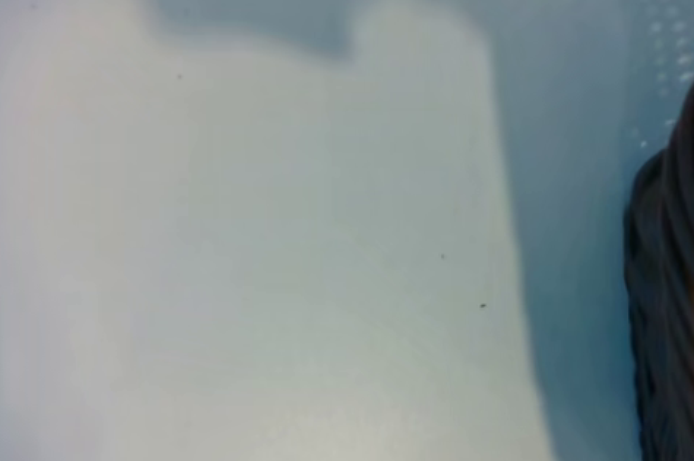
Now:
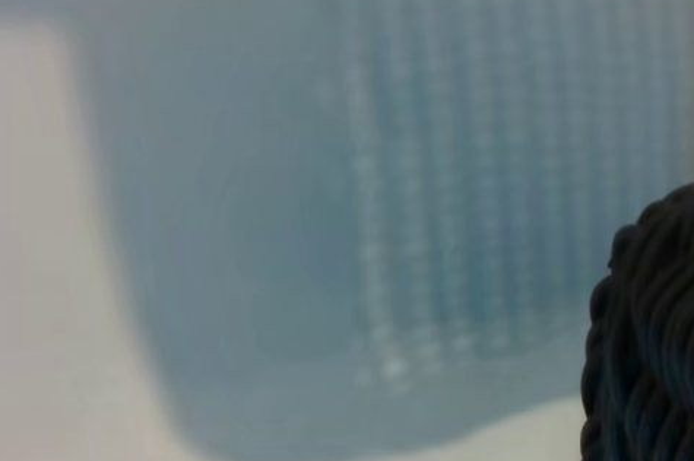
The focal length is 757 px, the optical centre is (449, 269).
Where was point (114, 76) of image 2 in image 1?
out of view
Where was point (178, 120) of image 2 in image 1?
out of view
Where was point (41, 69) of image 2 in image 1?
out of view
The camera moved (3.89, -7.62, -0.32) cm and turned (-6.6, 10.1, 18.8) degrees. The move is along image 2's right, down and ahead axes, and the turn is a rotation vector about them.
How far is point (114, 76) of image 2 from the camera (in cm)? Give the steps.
Match in image 1: out of view, so can't triangulate
Depth: about 16.7 cm
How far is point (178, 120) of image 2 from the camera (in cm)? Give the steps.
Match in image 1: out of view, so can't triangulate
Depth: about 17.6 cm
